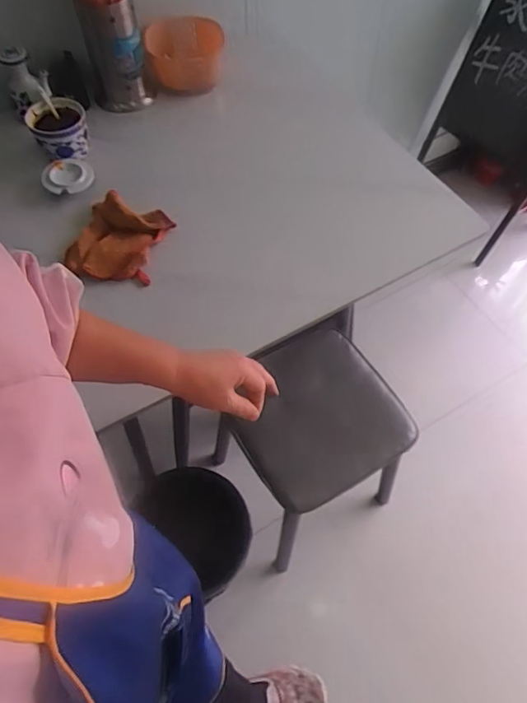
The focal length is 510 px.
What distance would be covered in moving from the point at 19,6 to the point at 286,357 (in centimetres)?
79.8

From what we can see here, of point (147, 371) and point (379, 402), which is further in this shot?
point (379, 402)

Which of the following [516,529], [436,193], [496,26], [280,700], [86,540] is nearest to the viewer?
[86,540]

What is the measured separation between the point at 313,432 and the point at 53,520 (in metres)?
0.760

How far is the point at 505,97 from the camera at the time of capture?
140.0 centimetres

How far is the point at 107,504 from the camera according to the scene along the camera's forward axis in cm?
32.2

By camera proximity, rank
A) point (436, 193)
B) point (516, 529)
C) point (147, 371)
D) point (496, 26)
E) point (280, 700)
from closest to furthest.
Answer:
point (147, 371) < point (436, 193) < point (280, 700) < point (496, 26) < point (516, 529)

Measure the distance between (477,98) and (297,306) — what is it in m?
1.090

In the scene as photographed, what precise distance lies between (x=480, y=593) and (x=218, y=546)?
0.964 meters

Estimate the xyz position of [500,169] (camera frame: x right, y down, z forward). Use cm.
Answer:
(72.5, -55.9, 156.7)

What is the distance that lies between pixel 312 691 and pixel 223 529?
0.369m

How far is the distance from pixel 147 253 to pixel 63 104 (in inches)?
13.68

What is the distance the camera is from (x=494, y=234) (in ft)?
5.578

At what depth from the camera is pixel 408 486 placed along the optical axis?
1.661m

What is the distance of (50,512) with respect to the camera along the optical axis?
26.0 centimetres

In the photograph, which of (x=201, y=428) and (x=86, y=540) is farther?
(x=201, y=428)

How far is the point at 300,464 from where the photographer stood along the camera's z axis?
971 mm

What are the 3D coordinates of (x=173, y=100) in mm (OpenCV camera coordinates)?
(-177, -494, 1005)

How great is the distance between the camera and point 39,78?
0.908m

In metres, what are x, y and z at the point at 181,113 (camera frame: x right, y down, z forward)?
(-0.158, -0.460, 0.988)

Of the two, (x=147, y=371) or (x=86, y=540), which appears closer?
(x=86, y=540)

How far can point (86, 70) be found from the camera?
946 millimetres

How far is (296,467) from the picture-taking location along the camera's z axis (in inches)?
38.20
